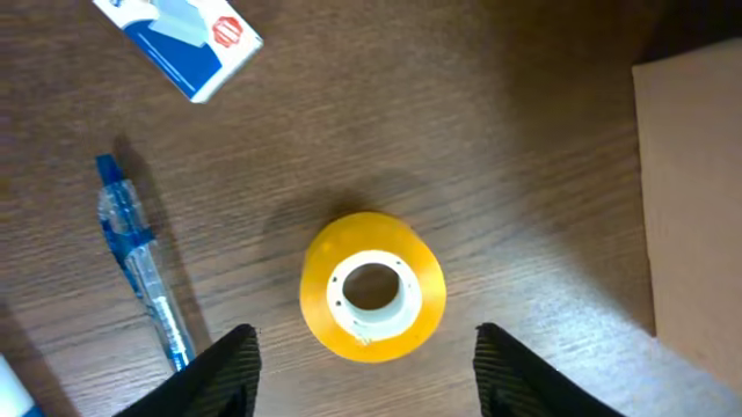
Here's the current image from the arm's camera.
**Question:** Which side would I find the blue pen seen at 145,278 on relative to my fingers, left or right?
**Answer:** Relative to the gripper, the blue pen seen at 145,278 is on the left.

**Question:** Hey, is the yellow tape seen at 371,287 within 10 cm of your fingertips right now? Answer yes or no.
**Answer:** Yes.

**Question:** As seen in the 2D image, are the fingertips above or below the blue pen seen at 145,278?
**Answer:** The fingertips appear below the blue pen seen at 145,278 in the 2D image.

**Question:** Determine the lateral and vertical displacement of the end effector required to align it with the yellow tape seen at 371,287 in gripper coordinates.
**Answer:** Aligning the claw with the yellow tape seen at 371,287 in the end effector's frame takes 0.1 cm to the right and 2.7 cm down.

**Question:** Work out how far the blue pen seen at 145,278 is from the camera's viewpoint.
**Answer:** The estimated depth of the blue pen seen at 145,278 from the camera is 13.7 cm.

